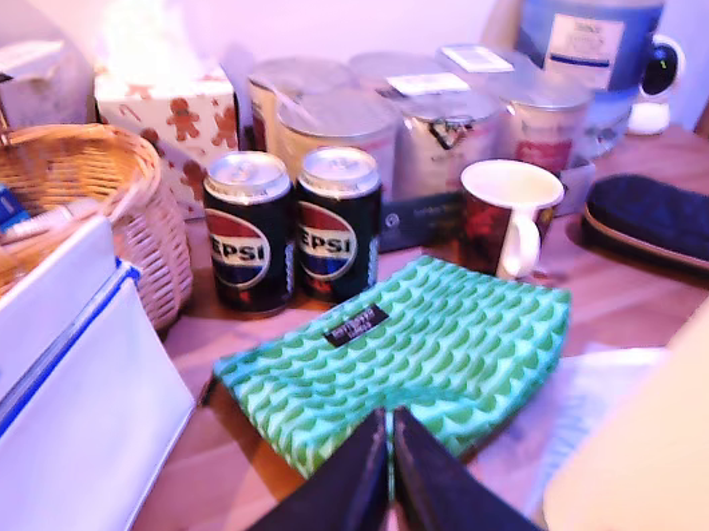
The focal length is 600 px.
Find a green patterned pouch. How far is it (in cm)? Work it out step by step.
Pixel: (400, 355)
Edge pixels: (271, 444), (569, 292)
Apparent span = √((569 - 271)² + (444 - 292)²) = 335 px
True span ≈ 22.4 cm
Depth = focal length × true span / apparent span = 600 × 22.4 / 335 = 40.1 cm
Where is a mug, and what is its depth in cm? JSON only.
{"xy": [507, 213], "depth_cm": 47.9}
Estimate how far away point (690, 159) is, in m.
0.753
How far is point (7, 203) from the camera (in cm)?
46.6
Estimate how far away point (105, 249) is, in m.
0.315
